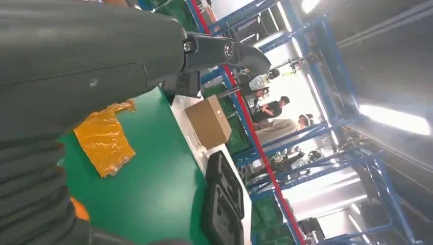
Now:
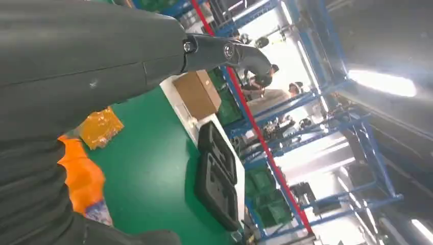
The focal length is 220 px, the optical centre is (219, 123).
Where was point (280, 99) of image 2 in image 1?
[288, 129]
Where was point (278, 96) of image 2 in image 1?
[287, 126]
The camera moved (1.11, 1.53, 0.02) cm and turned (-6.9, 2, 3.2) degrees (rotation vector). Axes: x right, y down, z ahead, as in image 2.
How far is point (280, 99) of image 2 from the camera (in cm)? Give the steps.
Match in image 1: (288, 129)
Lens distortion: small
Corrected for the turn = (288, 129) rotated by (6.9, -2, -3.2) degrees = (279, 99)
Parallax in x = 279 - 280 = -1 px, too small to triangulate
Depth by eye ≈ 284.5 cm
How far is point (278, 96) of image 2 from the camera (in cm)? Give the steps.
Match in image 1: (287, 126)
Lens distortion: small
Corrected for the turn = (287, 126) rotated by (6.9, -2, -3.2) degrees = (278, 96)
Parallax in x = 278 - 278 = 0 px, too small to triangulate
Depth by eye ≈ 283.8 cm
